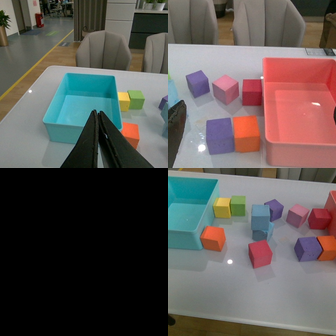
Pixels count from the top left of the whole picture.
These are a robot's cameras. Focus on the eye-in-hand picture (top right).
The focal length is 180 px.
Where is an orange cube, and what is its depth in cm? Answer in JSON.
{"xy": [246, 132], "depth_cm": 41.0}
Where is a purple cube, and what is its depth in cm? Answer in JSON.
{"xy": [219, 134], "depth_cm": 40.5}
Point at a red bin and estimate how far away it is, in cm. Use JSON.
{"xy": [305, 156], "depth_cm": 37.0}
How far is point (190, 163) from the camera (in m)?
0.414
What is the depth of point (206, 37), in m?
1.162
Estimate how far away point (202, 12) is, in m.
1.136
